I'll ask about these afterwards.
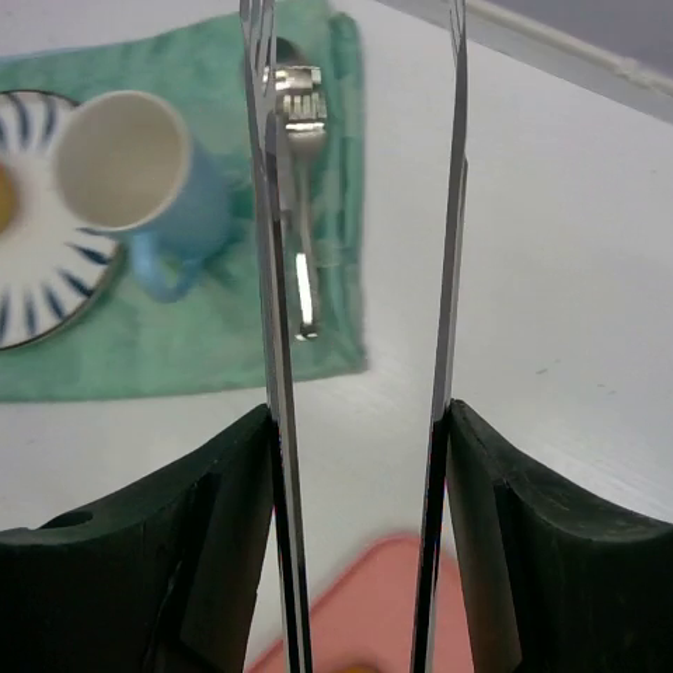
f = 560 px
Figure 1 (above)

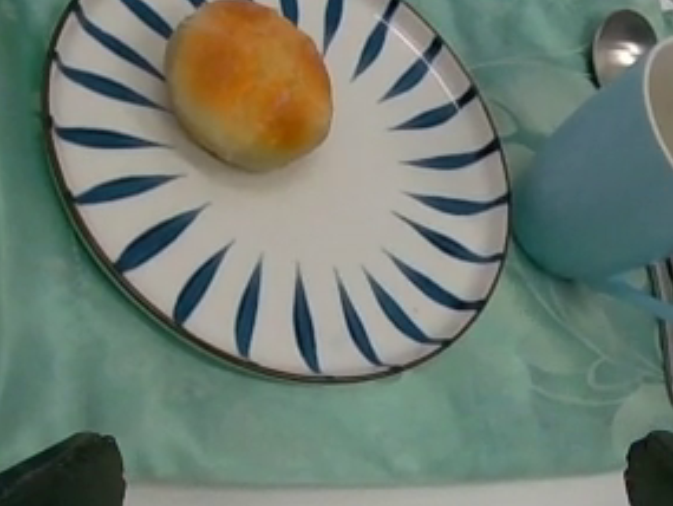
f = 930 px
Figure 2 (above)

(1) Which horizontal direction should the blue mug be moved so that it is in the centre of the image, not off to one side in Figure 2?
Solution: Left
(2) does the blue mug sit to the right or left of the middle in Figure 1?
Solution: Left
